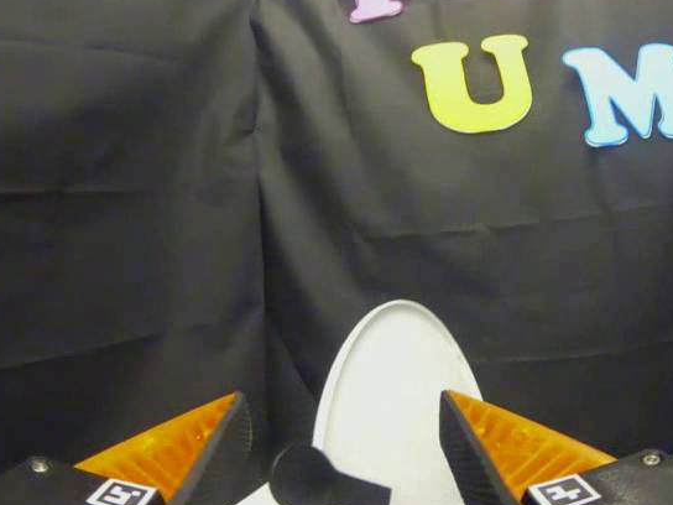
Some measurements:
**How far back from the lens is point (507, 209)?**
~948 mm

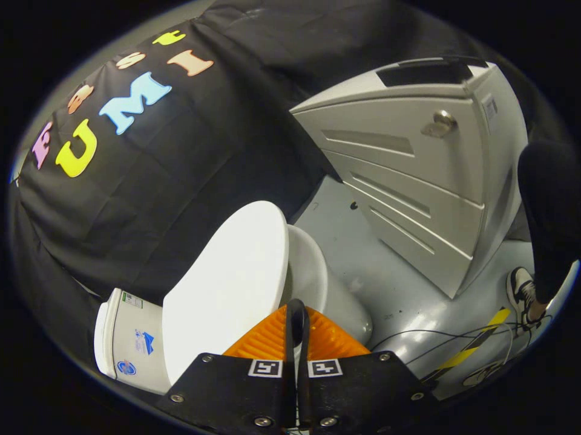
**How far back from the lens is point (328, 106)?**
~236 mm

